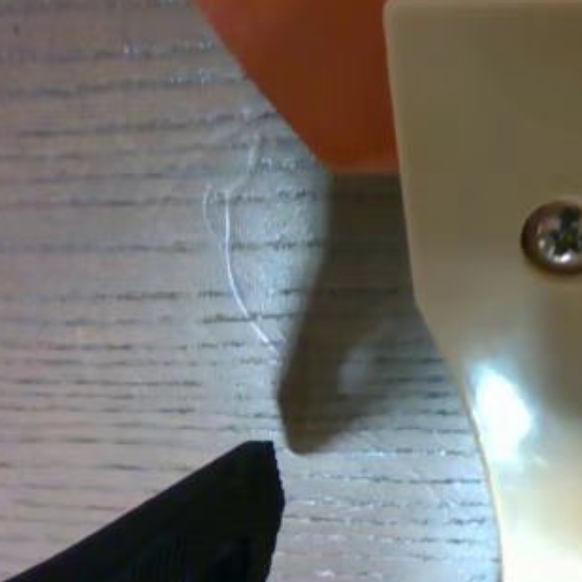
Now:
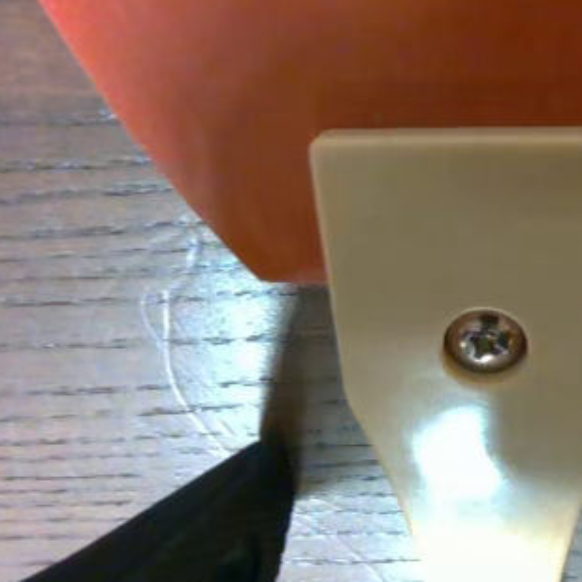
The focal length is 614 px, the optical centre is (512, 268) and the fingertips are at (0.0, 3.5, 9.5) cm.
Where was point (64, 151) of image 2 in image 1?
[125, 37]
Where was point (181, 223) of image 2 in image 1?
[243, 116]
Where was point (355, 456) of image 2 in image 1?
[413, 371]
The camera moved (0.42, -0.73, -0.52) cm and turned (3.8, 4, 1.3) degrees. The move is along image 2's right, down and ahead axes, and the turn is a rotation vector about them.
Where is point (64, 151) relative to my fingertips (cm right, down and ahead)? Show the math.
Same point in image 1: (125, 37)
Lens distortion: small
With the camera's turn undone = (125, 37) rotated by (-3.8, -4, -1.3) degrees = (67, 82)
Disparity in y = 82 - 151 = -69 px
Pixels from centre = 82 - 268 = -186 px
Depth = (focal length * move down - pixels from centre * move ahead) / disparity = (614 * (-0.73) - (-186) * (-0.52)) / (-69) = (-448.22 - 96.72) / (-69) = -544.94 / (-69) = 7.9 cm
Right of the camera = (x - centre x) * depth / focal length = (64 - 512) * 7.9 / 614 = -5.8 cm
Down from the camera = (y - centre y) * depth / focal length = (151 - 268) * 7.9 / 614 = -1.5 cm
From the fingertips = (right, down, depth) - fingertips = (-5.8, -1.5, 7.9) - (0.0, 3.5, 9.5) = (-5.8, -5.0, -1.6) cm
Between the fingers? no
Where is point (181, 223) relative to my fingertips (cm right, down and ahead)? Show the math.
Same point in image 1: (243, 116)
Lens distortion: small
With the camera's turn undone = (243, 116) rotated by (-3.8, -4, -1.3) degrees = (191, 161)
Disparity in y = 161 - 223 = -62 px
Pixels from centre = 161 - 268 = -107 px
Depth = (focal length * move down - pixels from centre * move ahead) / disparity = (614 * (-0.73) - (-107) * (-0.52)) / (-62) = (-448.22 - 55.64) / (-62) = -503.86 / (-62) = 8.1 cm
Right of the camera = (x - centre x) * depth / focal length = (181 - 512) * 8.1 / 614 = -4.4 cm
Down from the camera = (y - centre y) * depth / focal length = (223 - 268) * 8.1 / 614 = -0.6 cm
From the fingertips = (right, down, depth) - fingertips = (-4.4, -0.6, 8.1) - (0.0, 3.5, 9.5) = (-4.4, -4.1, -1.4) cm
Between the fingers? no
